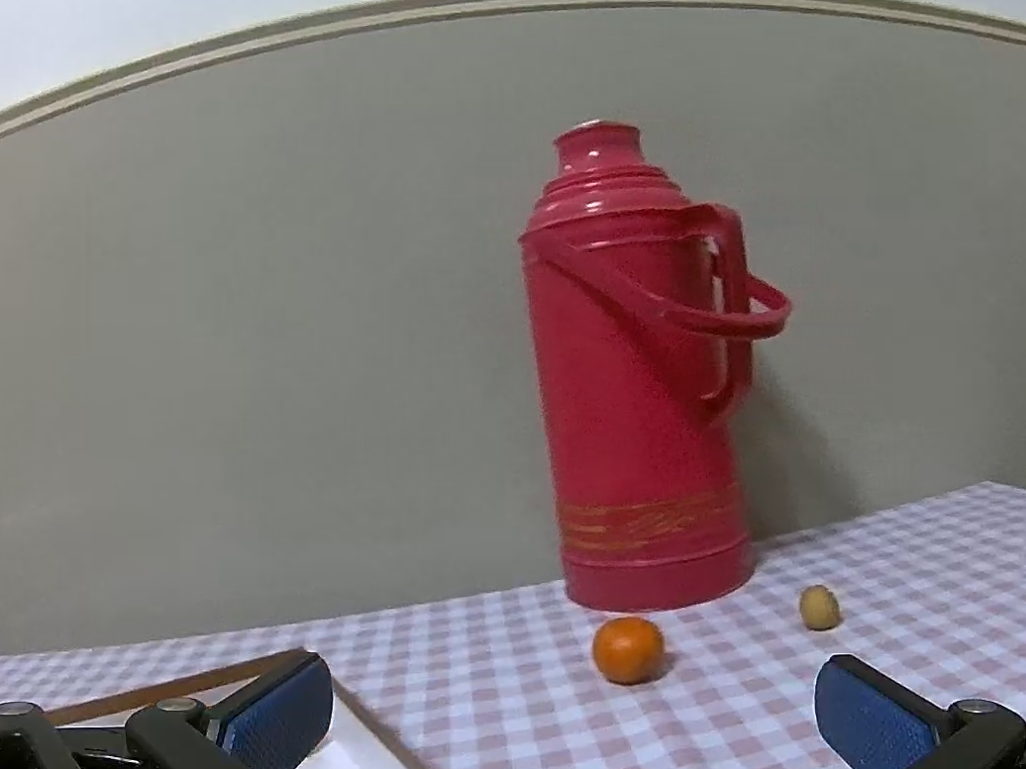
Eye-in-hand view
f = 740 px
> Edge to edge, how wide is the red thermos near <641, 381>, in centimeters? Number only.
15.9
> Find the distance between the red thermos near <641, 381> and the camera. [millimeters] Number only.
507
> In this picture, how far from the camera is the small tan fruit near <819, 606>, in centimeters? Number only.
44.2
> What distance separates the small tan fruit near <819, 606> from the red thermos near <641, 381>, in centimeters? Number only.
19.3
